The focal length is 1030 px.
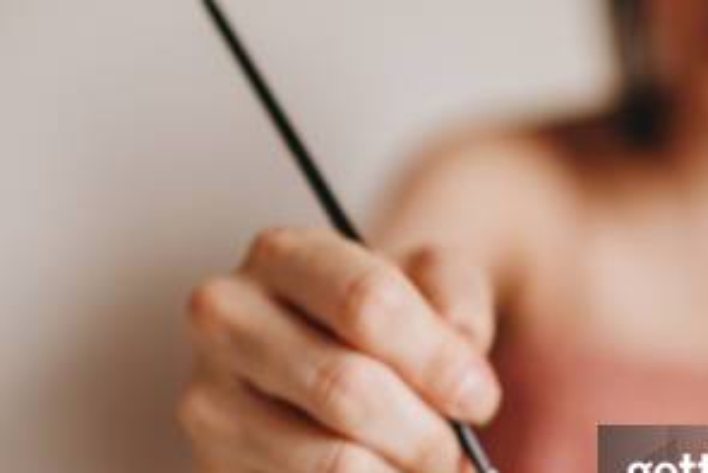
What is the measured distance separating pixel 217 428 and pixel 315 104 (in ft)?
1.24

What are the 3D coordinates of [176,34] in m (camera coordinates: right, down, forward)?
(-0.12, -0.13, 0.72)

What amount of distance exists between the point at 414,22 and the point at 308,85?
9 cm

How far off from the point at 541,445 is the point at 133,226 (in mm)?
313

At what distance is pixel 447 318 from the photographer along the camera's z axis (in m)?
0.36

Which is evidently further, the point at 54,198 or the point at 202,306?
the point at 54,198

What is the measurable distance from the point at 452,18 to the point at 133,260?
0.28m

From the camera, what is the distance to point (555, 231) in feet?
2.43

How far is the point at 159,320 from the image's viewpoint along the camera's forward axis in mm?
722

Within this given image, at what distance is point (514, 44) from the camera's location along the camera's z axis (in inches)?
29.4

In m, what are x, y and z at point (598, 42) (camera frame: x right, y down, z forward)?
(0.18, -0.14, 0.76)

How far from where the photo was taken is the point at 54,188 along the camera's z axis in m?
0.70

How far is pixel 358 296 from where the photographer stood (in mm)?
332

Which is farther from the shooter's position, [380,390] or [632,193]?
[632,193]

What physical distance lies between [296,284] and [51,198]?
39 centimetres

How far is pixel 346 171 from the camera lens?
0.73 m

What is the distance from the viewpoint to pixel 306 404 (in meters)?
0.35

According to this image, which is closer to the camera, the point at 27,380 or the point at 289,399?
the point at 289,399

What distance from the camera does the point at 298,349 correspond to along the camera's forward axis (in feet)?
1.16

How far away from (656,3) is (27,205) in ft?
1.51

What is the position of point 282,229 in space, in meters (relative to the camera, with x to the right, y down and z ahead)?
(-0.03, 0.00, 0.38)
